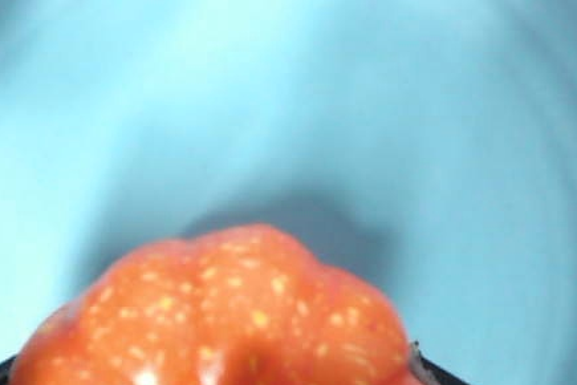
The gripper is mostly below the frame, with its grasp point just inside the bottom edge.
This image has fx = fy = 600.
> How far does the hand have to reach forward to get level with the plate at (43,106)? Give it in millimetres. Answer in JSON.
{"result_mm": 38}
> From the end effector's own viewpoint, up or down to point at the plate at (43,106)? Answer in JSON.
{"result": "up"}
> how much to nudge the hand left or right for the plate at (43,106)
Give it in millimetres. Answer in JSON. Use signs: + is right.
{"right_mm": -43}
